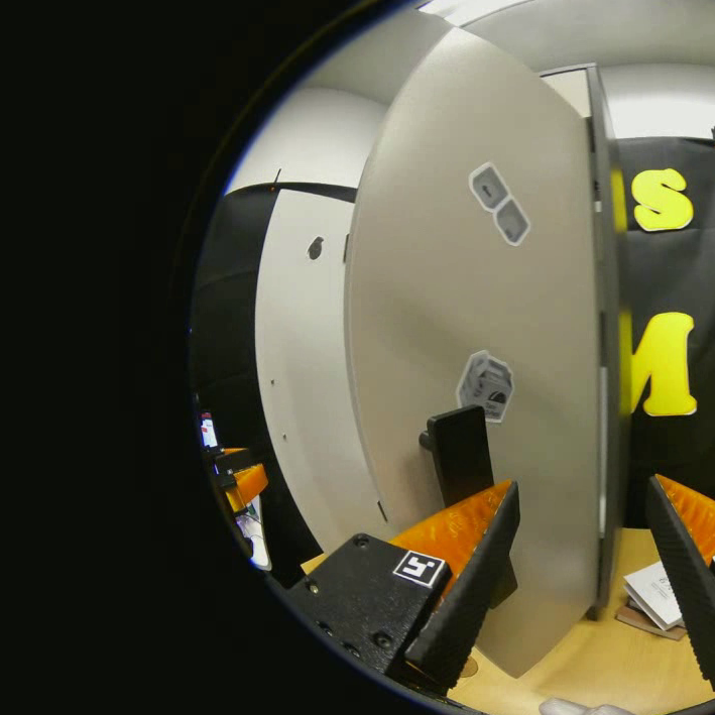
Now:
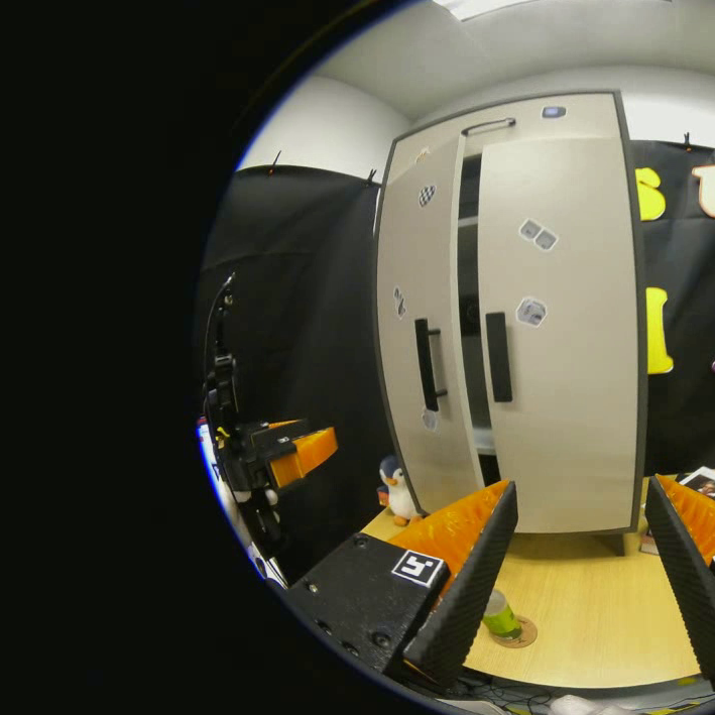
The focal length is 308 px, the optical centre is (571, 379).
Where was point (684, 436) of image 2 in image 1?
[703, 483]
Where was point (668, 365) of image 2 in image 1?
[690, 406]
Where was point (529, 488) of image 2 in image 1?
hidden
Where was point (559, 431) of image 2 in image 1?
hidden
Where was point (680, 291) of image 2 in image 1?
[709, 317]
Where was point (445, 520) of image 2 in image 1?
on the gripper
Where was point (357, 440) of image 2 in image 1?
hidden
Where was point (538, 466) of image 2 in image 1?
hidden
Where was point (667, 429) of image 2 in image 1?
[685, 476]
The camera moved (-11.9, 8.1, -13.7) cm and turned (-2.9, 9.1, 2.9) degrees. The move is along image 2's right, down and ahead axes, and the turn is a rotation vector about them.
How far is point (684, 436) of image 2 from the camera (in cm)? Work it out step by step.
Match in image 1: (703, 483)
Lens distortion: too large to triangulate
Estimated depth ≈ 107.0 cm
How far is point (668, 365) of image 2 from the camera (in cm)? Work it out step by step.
Match in image 1: (690, 406)
Lens distortion: too large to triangulate
Estimated depth ≈ 100.8 cm
